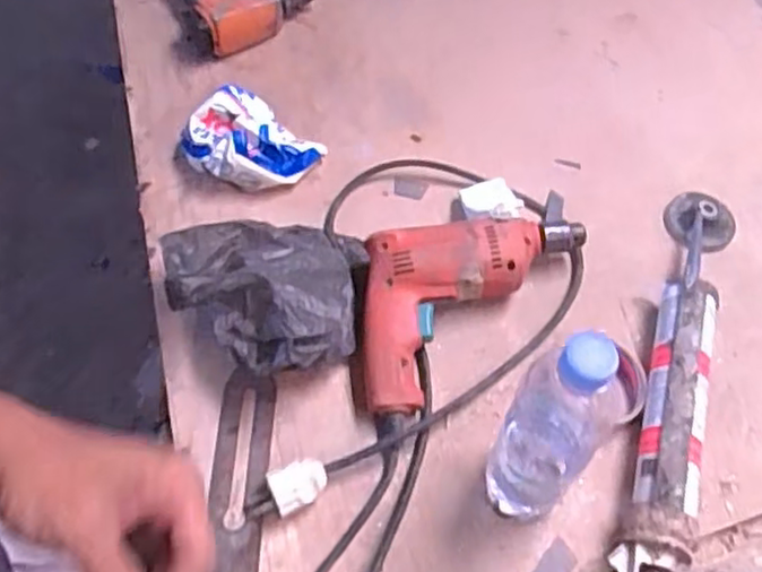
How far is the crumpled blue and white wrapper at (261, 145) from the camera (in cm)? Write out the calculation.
Edges: (196, 109), (296, 184)
True span ~ 13.4 cm
Span in pixels = sqrt((296 - 196)**2 + (184 - 109)**2) = 125 px
Focal length ~ 750 px
Distance from the camera = focal length * true span / span in pixels = 750 * 13.4 / 125 = 80.4 cm
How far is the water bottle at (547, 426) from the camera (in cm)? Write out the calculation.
Edges: (615, 344), (490, 504)
True span ~ 14.5 cm
Span in pixels = sqrt((615 - 490)**2 + (504 - 344)**2) = 203 px
Distance from the camera = focal length * true span / span in pixels = 750 * 14.5 / 203 = 53.6 cm
